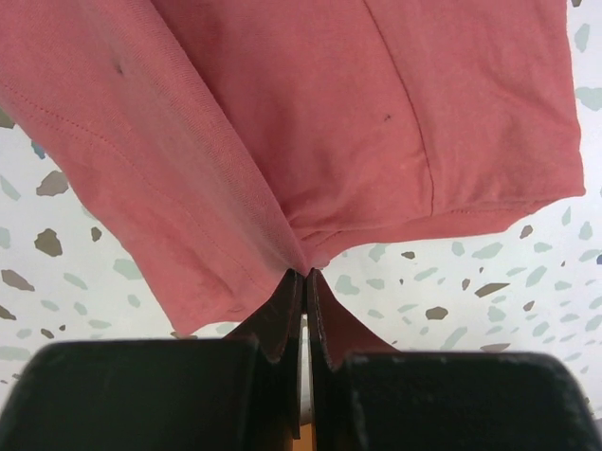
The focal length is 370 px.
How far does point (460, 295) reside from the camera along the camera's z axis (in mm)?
282

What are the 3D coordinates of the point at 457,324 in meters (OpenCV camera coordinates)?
(0.128, 0.081, 0.300)

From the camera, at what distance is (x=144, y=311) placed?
25.8 centimetres

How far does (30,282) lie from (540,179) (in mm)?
323

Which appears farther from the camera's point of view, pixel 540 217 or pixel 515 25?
pixel 540 217

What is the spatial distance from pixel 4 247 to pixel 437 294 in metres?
0.289

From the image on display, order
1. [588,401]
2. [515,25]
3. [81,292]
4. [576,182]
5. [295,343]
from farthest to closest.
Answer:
[588,401]
[81,292]
[576,182]
[515,25]
[295,343]

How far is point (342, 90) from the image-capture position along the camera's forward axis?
195 millimetres

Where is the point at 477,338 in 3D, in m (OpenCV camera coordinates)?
(0.151, 0.097, 0.312)

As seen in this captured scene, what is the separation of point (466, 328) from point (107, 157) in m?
0.288

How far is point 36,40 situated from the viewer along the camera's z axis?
16.7cm

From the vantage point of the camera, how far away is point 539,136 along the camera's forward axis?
8.51 inches

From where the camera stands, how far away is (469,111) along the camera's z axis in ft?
0.682

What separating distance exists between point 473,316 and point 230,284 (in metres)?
0.197

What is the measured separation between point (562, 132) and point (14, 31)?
0.284 metres

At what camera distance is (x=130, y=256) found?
234 millimetres

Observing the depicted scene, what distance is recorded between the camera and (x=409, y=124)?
0.680 feet

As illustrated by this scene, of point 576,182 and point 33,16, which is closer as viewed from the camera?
point 33,16

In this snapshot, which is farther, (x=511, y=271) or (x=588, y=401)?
(x=588, y=401)

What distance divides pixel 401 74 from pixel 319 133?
51mm

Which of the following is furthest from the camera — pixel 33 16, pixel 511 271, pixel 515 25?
pixel 511 271

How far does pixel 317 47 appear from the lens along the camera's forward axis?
183mm

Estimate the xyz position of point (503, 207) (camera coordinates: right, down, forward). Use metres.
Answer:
(0.131, -0.011, 0.237)
